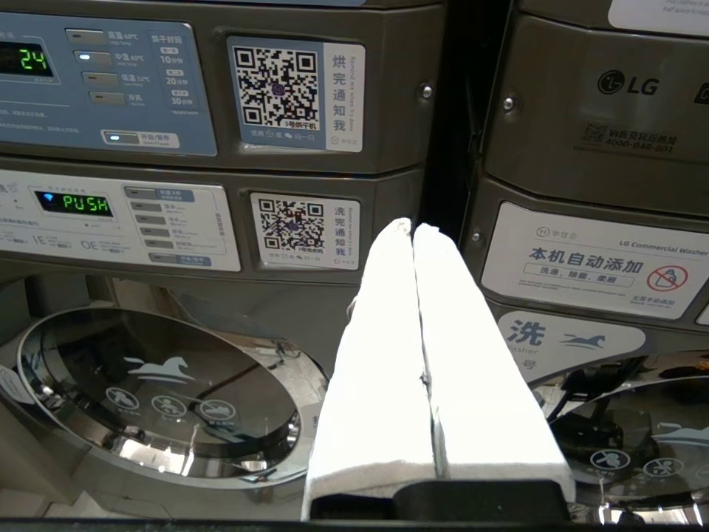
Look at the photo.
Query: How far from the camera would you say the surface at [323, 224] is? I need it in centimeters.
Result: 45.8
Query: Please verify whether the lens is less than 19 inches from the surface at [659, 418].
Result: No
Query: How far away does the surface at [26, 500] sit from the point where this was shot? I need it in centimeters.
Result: 114.9
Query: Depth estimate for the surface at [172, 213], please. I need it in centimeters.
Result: 45.4
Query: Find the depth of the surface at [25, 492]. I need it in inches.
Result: 45.4
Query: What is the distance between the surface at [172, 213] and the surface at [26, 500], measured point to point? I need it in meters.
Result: 1.099
